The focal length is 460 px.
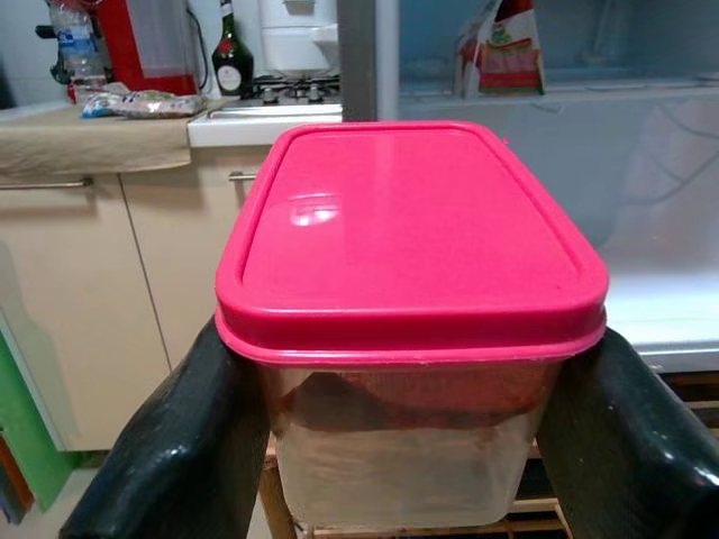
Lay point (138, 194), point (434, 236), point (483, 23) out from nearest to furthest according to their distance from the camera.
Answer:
point (434, 236)
point (483, 23)
point (138, 194)

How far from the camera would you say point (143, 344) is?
885 mm

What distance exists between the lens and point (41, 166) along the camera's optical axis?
2.323 ft

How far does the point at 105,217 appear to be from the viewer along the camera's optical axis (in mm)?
766

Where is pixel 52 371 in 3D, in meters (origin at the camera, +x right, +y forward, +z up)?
(-0.620, 0.914, -0.205)

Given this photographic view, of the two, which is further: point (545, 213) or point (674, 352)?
point (674, 352)

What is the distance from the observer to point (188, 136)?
27.21 inches

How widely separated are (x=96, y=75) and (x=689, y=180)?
0.974m

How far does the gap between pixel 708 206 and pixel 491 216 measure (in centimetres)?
49.8

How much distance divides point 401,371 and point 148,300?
872 mm

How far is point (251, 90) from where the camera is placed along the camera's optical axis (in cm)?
107.3

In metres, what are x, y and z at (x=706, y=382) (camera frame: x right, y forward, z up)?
(0.297, 0.385, -0.097)

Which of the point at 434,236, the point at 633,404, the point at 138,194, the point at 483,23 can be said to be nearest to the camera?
the point at 633,404

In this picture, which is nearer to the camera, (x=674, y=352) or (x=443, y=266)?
(x=443, y=266)

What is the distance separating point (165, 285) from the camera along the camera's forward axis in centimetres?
82.7

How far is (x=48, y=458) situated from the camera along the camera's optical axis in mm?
965

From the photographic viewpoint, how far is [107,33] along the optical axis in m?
0.907

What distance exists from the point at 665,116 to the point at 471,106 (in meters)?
0.239

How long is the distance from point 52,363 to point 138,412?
1.041 m

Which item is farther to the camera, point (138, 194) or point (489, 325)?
point (138, 194)

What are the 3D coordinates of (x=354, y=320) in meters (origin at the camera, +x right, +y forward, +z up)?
(-0.001, 0.063, -0.007)

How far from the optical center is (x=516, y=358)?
2.54 inches
